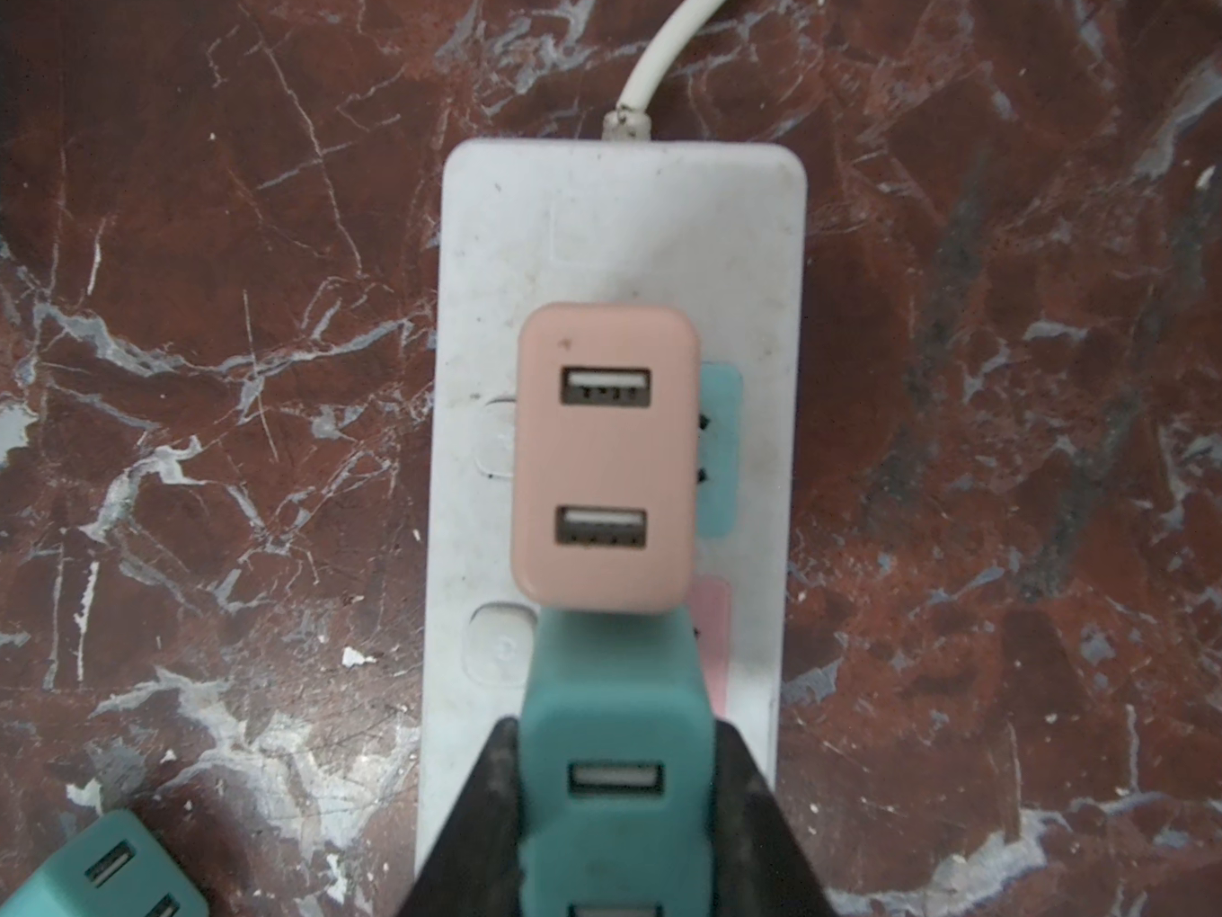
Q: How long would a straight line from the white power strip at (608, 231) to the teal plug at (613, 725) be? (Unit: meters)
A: 0.089
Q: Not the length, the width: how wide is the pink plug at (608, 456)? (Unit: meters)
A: 0.025
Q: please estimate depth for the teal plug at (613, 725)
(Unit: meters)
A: 0.078
